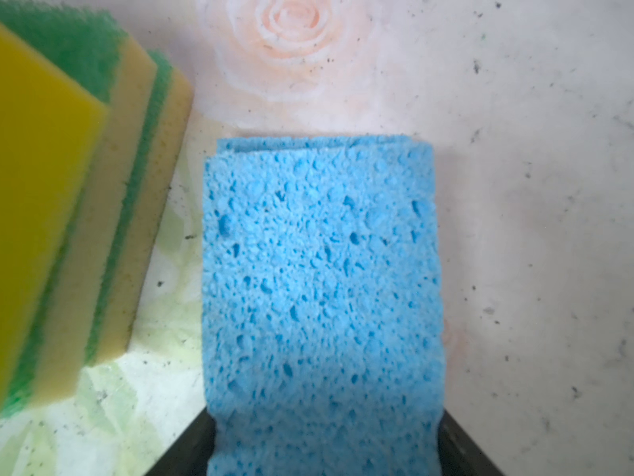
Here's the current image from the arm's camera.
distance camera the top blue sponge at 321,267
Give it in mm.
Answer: around 80 millimetres
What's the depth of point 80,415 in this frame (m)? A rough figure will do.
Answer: around 0.11 metres
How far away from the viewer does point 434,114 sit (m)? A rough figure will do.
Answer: around 0.12 metres
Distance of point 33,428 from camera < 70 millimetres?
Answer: nope
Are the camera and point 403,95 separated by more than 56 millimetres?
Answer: yep
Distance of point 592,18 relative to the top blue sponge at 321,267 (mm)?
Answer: around 166 millimetres
